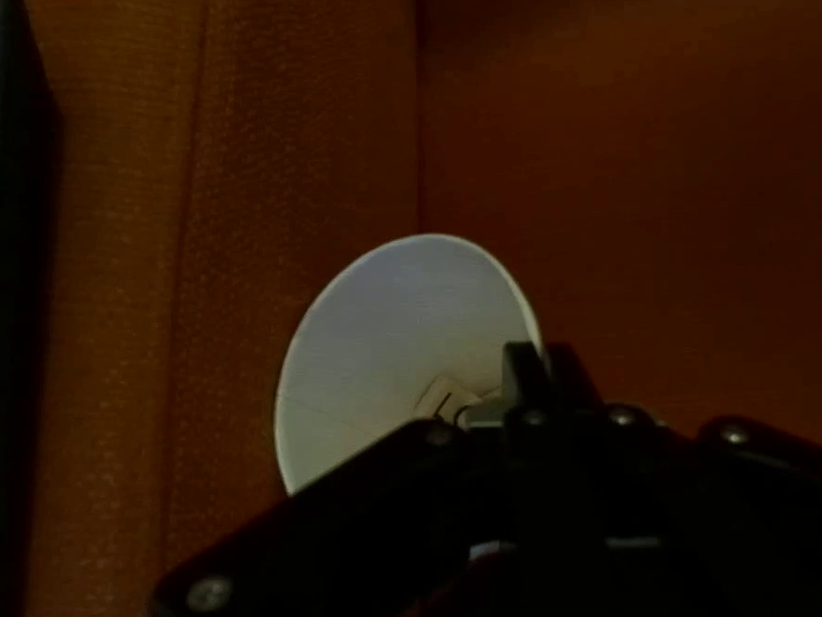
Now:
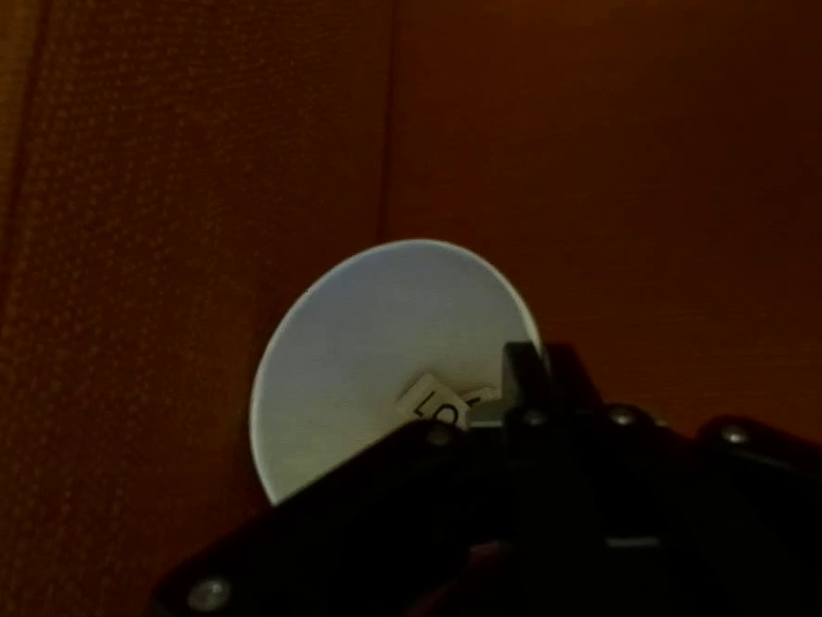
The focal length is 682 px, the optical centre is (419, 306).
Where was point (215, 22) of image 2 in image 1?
[294, 205]
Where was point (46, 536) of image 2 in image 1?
out of view
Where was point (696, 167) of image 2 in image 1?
[713, 256]
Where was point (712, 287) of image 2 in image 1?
[734, 369]
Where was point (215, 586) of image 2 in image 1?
on the gripper
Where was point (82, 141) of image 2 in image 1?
[210, 357]
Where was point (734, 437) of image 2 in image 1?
on the gripper
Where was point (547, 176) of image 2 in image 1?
[574, 265]
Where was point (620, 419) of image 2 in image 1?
on the gripper
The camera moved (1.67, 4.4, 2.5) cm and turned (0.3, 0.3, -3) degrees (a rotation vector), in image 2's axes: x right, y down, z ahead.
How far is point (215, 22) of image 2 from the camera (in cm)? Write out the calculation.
Match in image 1: (294, 205)
Lens distortion: small
Corrected for the turn = (294, 205) rotated by (-0.3, -0.3, 3) degrees = (296, 202)
Shift in y = 202 - 22 = 180 px
Pixels from centre = 202 - 306 = -104 px
Depth = (focal length * move down - pixels from centre * move ahead) / shift = (682 * 4.4 - (-104) * 2.5) / 180 = (3000.8 - (-260)) / 180 = 3260.8 / 180 = 18.1 cm
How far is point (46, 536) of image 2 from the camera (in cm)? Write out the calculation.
Match in image 1: out of view, so can't triangulate
Estimated depth ~ 12.7 cm
